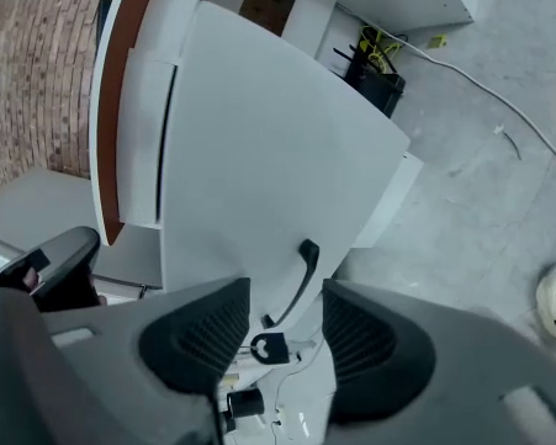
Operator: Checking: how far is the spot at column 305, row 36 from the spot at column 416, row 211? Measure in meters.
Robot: 0.798m
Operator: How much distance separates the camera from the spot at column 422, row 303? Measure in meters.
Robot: 0.072m
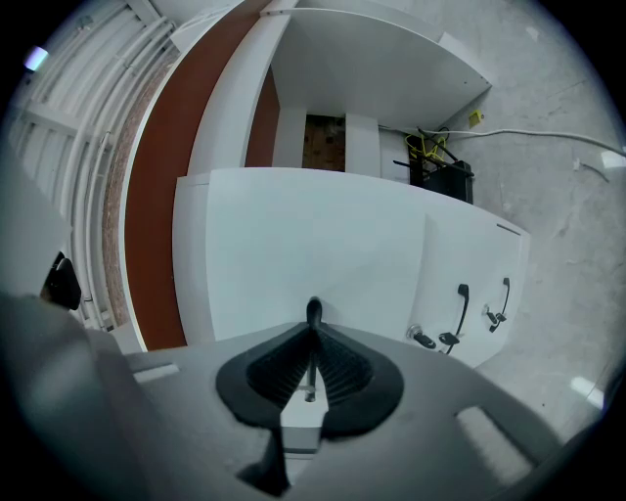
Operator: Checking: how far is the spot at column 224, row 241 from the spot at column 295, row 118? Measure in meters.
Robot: 0.763m
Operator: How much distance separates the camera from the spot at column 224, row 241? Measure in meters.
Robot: 0.115m
